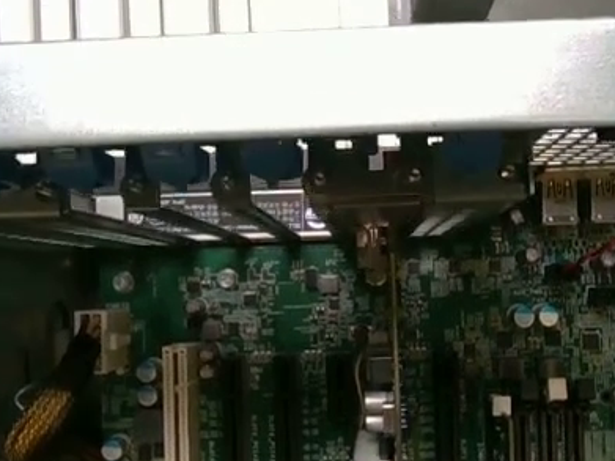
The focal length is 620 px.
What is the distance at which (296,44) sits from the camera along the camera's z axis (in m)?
0.097

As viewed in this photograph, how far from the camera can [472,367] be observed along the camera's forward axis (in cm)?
23.5

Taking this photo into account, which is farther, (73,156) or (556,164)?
(556,164)

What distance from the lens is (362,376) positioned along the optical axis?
23.4 cm

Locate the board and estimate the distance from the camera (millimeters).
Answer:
[571, 353], 232 millimeters

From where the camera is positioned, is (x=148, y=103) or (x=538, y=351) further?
(x=538, y=351)

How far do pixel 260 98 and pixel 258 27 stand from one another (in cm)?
19.5

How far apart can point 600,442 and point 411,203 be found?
0.511 feet

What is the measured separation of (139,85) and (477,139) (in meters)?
0.063

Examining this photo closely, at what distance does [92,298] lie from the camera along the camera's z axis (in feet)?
0.829

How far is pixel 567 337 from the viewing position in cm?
23.3

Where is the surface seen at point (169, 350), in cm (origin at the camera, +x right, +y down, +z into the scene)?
(-5.1, 4.5, 23.3)

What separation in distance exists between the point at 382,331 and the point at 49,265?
4.98 inches

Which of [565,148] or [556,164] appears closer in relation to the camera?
[565,148]

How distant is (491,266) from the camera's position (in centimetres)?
23.8

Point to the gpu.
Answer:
(390,337)

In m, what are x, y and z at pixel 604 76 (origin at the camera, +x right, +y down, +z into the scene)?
(0.045, -0.023, 0.092)

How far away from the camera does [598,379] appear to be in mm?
230

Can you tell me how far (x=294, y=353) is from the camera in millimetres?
243
